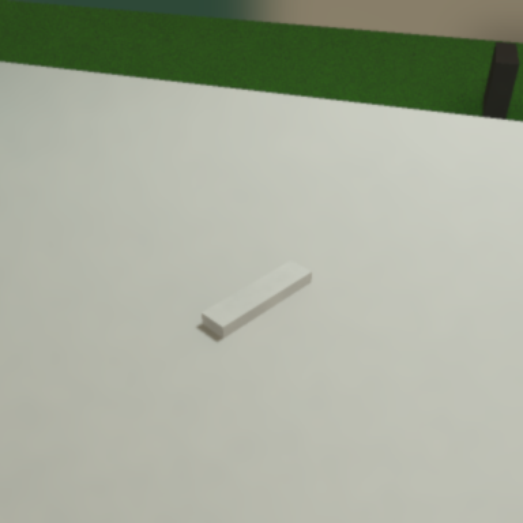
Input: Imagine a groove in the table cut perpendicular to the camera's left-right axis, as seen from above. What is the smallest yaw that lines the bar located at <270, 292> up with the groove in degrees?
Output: 45
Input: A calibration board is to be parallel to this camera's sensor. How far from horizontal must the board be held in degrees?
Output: 56
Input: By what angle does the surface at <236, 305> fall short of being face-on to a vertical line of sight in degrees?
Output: 0
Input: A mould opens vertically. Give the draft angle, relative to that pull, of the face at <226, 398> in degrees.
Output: 90
